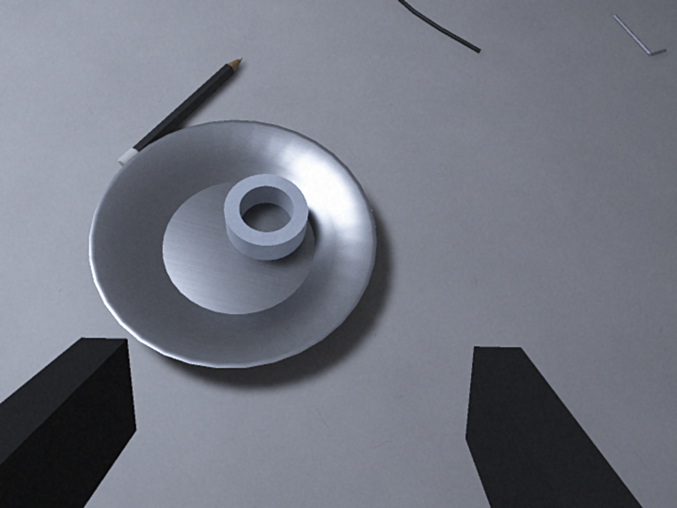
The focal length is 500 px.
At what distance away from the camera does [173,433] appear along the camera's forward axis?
0.843 feet

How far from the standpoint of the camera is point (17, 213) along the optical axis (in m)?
0.300

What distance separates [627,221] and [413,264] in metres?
0.164

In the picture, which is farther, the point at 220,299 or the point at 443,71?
the point at 443,71

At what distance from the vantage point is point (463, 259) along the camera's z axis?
32.5 centimetres

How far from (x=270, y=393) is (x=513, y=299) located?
0.161m

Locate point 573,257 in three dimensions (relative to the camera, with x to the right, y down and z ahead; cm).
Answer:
(15.7, 0.2, 33.7)

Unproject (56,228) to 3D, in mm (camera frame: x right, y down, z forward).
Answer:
(-167, -15, 299)

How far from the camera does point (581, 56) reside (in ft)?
1.410

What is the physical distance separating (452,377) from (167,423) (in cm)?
15.7

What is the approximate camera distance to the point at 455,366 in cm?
29.2

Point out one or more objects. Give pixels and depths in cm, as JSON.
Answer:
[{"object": "plate", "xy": [194, 260], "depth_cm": 29.7}, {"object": "hex key", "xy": [637, 39], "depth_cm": 44.7}, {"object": "pencil", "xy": [183, 109], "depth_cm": 33.9}]

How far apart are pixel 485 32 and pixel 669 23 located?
0.619 ft

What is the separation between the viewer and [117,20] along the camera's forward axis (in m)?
0.380

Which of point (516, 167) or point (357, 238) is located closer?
point (357, 238)

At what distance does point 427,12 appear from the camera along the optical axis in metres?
0.430

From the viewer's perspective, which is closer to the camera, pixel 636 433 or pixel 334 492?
pixel 334 492

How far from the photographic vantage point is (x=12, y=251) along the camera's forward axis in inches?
11.38
